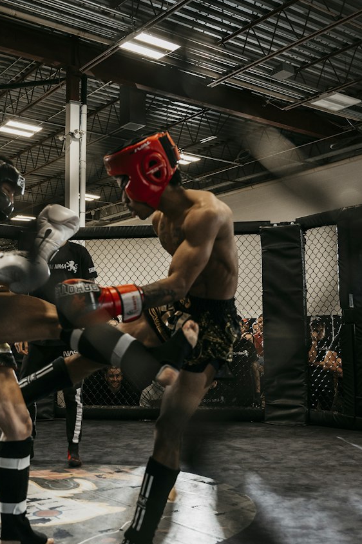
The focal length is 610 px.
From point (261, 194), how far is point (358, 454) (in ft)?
28.4

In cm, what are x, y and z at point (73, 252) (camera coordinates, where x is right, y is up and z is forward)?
(-69, 13, 390)

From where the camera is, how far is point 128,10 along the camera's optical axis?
23.2 ft

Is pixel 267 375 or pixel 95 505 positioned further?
pixel 267 375

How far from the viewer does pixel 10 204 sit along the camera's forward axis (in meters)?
2.39

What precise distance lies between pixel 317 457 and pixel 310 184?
26.7 ft

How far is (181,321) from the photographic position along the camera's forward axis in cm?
230

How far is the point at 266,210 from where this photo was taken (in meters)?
11.8

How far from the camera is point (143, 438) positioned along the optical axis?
4252 millimetres

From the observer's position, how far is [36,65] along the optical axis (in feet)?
28.0

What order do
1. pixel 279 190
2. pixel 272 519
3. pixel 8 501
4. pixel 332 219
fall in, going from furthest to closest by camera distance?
pixel 279 190
pixel 332 219
pixel 272 519
pixel 8 501

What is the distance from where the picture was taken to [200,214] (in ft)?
6.62

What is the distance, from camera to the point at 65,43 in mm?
7891

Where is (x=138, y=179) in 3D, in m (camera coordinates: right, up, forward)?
(-0.15, 0.32, 2.10)

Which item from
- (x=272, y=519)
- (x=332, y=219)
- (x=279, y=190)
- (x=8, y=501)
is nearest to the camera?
(x=8, y=501)

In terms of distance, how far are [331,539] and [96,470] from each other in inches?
57.2

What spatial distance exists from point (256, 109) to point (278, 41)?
1755 millimetres

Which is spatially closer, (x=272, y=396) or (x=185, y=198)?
(x=185, y=198)

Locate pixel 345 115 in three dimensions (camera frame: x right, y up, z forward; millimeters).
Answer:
(2526, 2402, 9499)

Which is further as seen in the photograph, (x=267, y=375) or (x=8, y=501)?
(x=267, y=375)

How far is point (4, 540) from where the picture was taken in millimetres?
1989

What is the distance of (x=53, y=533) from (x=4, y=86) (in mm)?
6968

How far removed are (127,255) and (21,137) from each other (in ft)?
10.5
